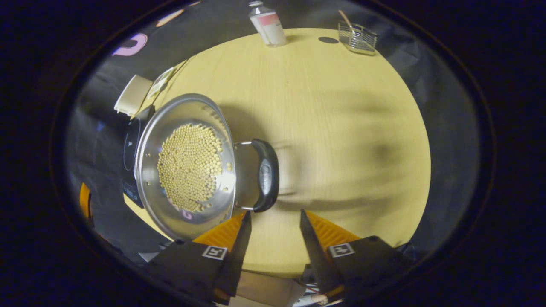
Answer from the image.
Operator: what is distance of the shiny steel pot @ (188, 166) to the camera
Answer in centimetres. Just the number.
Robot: 22
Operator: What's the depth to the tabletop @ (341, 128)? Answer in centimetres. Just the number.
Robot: 18
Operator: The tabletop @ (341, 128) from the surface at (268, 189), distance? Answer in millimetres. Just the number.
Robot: 148
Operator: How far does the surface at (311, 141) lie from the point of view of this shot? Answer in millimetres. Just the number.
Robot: 190
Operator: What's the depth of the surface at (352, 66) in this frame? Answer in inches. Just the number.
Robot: 7
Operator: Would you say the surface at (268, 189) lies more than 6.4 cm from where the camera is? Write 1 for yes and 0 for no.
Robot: 1
